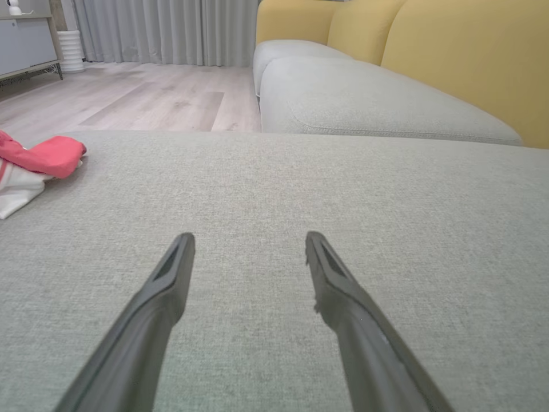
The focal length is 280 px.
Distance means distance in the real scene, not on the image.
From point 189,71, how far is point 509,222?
10.722ft

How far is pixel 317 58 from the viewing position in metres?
1.292

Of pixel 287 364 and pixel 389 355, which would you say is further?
pixel 287 364

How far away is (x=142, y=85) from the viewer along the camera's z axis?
2277 millimetres

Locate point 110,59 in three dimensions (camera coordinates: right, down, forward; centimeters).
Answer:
(-198.3, -177.6, 324.7)

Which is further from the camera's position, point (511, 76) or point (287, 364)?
point (511, 76)

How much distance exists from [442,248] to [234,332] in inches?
6.44

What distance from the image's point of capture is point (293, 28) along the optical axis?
250.1 centimetres

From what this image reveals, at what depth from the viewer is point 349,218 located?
0.764 ft

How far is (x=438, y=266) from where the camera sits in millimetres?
200

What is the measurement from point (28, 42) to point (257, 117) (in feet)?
6.106

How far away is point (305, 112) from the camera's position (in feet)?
2.162

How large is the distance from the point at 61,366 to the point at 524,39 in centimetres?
107.6

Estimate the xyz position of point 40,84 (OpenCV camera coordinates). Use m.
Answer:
(-1.958, -1.029, 2.165)

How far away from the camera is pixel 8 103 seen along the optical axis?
1.685 metres

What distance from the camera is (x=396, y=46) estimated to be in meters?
1.383

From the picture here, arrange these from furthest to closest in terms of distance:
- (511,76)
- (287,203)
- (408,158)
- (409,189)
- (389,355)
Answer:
1. (511,76)
2. (408,158)
3. (409,189)
4. (287,203)
5. (389,355)

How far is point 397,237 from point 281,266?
9.5cm

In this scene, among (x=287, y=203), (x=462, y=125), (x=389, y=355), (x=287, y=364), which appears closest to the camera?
(x=389, y=355)

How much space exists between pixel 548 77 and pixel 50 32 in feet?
10.117

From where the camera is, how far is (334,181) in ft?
0.928

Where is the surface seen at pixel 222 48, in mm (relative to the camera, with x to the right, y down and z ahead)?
(-618, -1855, 3322)

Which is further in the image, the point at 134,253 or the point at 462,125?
the point at 462,125
